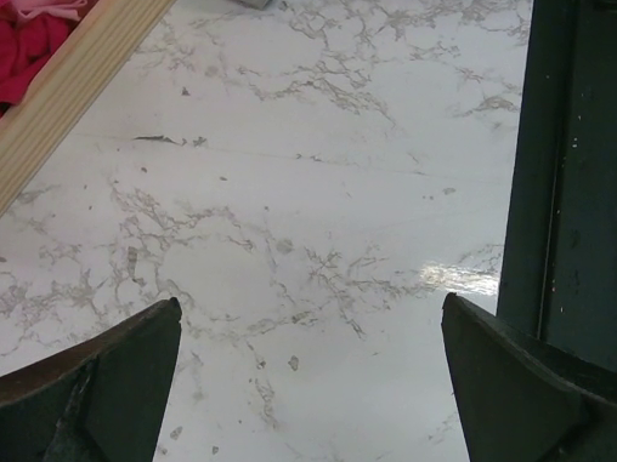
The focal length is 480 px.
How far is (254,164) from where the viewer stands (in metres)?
0.418

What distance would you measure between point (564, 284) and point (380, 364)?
0.145 meters

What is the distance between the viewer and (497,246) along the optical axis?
35.8 cm

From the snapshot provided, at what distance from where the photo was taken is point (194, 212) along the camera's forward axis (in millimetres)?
413

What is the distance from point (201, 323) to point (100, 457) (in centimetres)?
29.1

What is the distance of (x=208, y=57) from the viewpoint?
465mm

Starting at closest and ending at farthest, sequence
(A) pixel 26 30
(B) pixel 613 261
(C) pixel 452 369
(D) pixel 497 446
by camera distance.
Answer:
(D) pixel 497 446
(C) pixel 452 369
(B) pixel 613 261
(A) pixel 26 30

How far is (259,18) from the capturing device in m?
0.470

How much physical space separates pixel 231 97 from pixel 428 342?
0.278 meters

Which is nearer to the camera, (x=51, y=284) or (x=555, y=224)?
(x=555, y=224)

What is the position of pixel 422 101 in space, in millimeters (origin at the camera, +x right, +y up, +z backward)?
(97, 110, -408)

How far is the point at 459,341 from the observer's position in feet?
0.427

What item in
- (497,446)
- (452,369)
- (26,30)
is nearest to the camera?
(497,446)

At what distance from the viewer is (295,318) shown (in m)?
0.367

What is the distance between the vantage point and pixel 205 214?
0.411m

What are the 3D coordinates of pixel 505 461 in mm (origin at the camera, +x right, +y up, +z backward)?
(42, -49, -98)

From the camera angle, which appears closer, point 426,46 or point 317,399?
point 317,399

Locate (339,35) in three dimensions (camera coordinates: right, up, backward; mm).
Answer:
(29, 180, -446)

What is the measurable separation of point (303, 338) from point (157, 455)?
0.140 m

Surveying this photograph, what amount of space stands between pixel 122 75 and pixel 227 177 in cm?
16.8

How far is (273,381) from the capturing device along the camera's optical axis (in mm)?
355

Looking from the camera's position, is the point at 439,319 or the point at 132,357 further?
the point at 439,319

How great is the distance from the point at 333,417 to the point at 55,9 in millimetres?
409
